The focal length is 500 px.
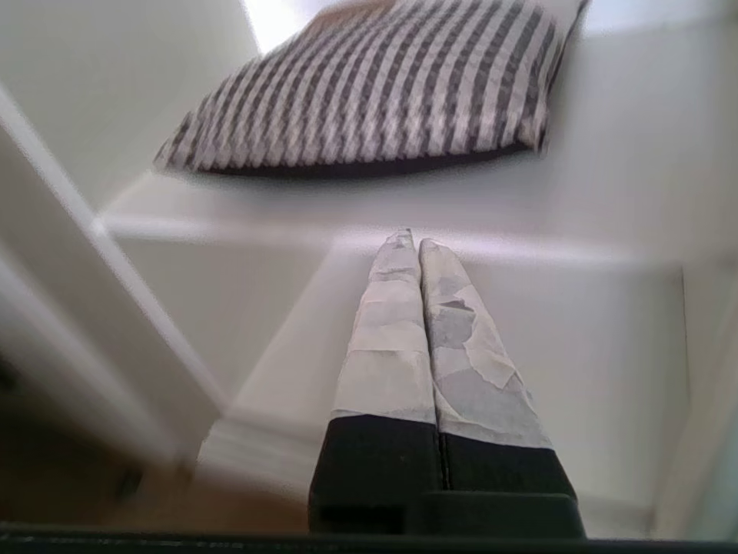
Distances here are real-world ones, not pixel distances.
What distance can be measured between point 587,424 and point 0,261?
832 mm

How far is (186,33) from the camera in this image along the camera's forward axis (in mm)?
761

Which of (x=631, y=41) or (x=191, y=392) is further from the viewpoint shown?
(x=191, y=392)

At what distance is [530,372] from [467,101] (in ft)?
1.872

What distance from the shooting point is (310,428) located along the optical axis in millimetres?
877

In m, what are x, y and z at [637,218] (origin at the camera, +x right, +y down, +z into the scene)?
(0.228, -0.049, 0.418)

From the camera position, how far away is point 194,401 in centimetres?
90.3

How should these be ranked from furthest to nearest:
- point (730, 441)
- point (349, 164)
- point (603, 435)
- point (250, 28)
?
point (250, 28)
point (603, 435)
point (349, 164)
point (730, 441)

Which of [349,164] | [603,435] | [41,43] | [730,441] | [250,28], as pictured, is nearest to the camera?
[730,441]

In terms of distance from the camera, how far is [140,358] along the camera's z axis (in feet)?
2.575

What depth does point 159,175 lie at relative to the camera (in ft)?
2.269

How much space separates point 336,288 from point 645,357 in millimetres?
626

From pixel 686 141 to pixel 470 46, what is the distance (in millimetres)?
231

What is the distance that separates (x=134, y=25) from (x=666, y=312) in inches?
38.20

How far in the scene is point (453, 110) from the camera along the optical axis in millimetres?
414

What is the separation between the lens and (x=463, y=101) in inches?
16.28

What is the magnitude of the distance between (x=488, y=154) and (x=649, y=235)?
0.146 meters

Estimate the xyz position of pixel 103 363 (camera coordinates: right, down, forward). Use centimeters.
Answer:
(-38.9, 12.7, 72.1)

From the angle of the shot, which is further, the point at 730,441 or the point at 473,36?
the point at 473,36

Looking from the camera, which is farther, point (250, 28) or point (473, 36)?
point (250, 28)

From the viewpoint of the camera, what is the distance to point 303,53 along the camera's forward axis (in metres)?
0.574

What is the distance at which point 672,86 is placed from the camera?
0.559 metres

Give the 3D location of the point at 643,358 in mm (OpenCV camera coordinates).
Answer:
(459, 138, 823)
